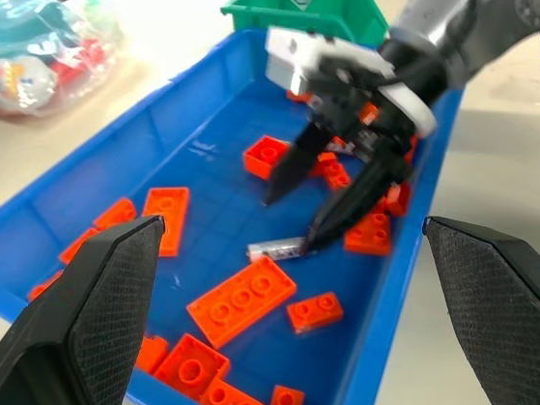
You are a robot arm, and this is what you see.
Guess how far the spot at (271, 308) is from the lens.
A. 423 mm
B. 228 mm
B
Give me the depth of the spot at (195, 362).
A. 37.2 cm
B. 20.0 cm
B
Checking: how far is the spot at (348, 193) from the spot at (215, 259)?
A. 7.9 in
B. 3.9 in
B
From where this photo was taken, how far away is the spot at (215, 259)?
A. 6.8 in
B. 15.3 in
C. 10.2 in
C
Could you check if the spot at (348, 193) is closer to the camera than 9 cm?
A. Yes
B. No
B
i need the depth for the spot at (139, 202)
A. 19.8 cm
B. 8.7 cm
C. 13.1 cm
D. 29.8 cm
D
